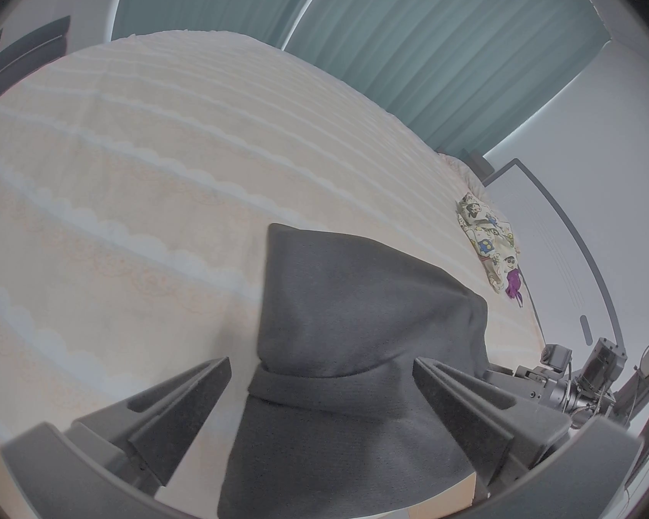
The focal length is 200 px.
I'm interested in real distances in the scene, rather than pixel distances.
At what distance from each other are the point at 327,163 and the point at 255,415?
0.276m

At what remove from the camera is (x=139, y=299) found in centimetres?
8.2

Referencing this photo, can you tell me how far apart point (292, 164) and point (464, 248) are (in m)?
0.424

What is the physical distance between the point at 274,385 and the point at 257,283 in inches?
2.50

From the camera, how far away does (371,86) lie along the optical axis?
110.0 cm

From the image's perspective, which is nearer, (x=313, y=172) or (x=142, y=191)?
(x=142, y=191)

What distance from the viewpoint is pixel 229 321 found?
0.343 feet

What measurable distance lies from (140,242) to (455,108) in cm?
190.6

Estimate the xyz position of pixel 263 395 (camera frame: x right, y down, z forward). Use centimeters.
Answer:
(-3.2, 7.1, 8.8)

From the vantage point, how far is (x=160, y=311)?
0.283ft

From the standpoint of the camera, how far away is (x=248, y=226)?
14.3 centimetres

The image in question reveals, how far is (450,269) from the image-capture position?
307 millimetres

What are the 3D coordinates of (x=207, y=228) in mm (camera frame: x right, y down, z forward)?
(-80, -22, 124)

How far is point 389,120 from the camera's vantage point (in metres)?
0.795

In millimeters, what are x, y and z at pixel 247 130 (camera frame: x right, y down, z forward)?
(-91, -155, 204)

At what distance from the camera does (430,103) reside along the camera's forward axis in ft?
3.736

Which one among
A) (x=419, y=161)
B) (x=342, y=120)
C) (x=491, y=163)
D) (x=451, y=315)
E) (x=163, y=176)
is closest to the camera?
(x=163, y=176)

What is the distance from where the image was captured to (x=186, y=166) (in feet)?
0.452

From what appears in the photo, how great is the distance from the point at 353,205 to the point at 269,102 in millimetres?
240

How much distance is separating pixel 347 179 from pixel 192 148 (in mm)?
189

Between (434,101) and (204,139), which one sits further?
(434,101)

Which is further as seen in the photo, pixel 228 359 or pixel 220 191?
pixel 220 191

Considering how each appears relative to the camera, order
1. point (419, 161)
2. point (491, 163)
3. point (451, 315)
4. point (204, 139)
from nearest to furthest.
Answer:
point (204, 139) → point (451, 315) → point (419, 161) → point (491, 163)
